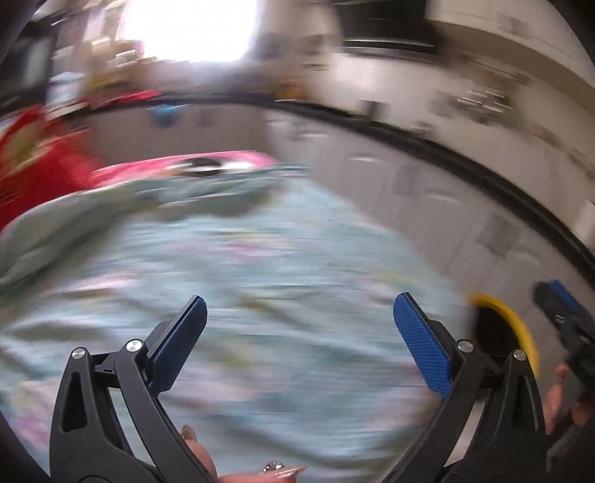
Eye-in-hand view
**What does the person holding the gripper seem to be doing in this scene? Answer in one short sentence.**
They seem to be moving a hand-held gripper over a cloth-covered surface in a kitchen.

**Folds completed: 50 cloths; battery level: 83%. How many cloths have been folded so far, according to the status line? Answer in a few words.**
50 cloths

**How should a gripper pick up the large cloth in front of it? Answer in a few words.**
Pinch a fold and lift gently.

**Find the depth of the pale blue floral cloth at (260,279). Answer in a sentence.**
The camera is 10.8 inches from the pale blue floral cloth at (260,279).

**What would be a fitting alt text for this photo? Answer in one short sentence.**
A blurry view of a kitchen past the two open jaws of a gripper, with a pale floral cloth in front.

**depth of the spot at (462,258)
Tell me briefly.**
About 27.3 inches.

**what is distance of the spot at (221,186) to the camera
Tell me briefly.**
Approximately 16.8 inches.

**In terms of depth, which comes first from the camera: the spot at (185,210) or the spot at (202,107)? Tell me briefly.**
the spot at (185,210)

